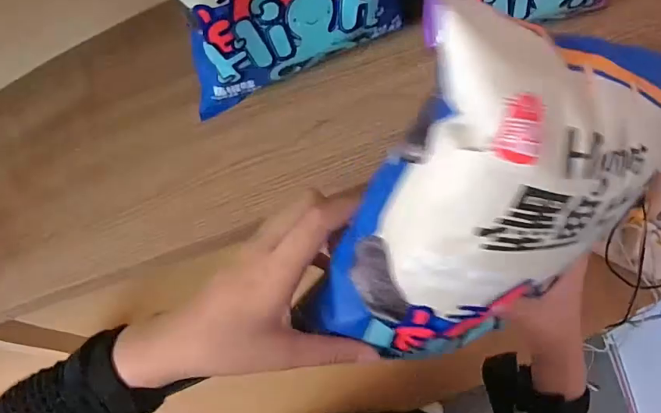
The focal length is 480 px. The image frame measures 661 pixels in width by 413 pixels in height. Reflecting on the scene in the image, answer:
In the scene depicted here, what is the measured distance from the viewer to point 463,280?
0.662 ft

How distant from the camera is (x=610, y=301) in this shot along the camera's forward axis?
3.053 ft

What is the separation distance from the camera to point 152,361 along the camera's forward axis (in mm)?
254

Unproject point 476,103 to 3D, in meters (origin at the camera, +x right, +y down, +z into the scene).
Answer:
(0.047, -0.034, 0.149)

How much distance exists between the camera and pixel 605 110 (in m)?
0.174

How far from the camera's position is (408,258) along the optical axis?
205 mm

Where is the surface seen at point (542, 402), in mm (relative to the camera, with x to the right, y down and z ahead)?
(171, 164, 343)

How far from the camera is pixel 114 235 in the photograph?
404 mm

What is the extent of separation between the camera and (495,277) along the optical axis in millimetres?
204

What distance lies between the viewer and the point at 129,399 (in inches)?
10.28

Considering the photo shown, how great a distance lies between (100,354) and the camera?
0.266 m
